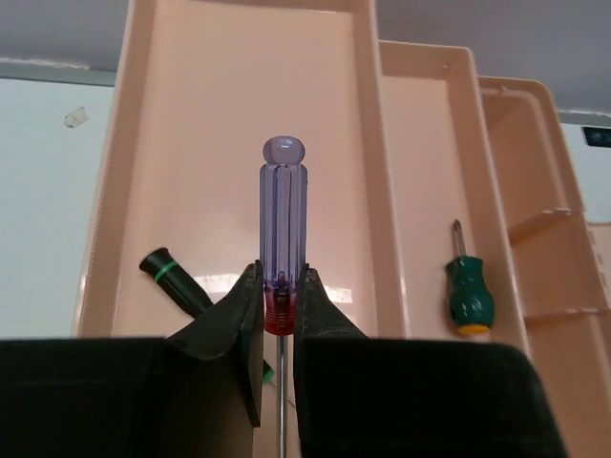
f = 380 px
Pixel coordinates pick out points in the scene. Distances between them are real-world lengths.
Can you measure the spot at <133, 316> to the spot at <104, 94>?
The straight-line distance between the spot at <133, 316> and the spot at <104, 94> is 38.6 centimetres.
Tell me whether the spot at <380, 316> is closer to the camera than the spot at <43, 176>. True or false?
true
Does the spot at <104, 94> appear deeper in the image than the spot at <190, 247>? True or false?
true
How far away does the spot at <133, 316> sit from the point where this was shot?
In camera coordinates, the spot at <133, 316> has a depth of 20.6 centimetres.
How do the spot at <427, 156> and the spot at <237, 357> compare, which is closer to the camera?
Of the spot at <427, 156> and the spot at <237, 357>, the shallower in depth is the spot at <237, 357>.
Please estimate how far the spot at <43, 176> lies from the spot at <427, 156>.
From the spot at <43, 176> to the spot at <427, 156> it is 42.8 centimetres.
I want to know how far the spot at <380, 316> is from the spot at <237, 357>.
From the spot at <380, 316> to the spot at <237, 357> it is 16.3 centimetres.
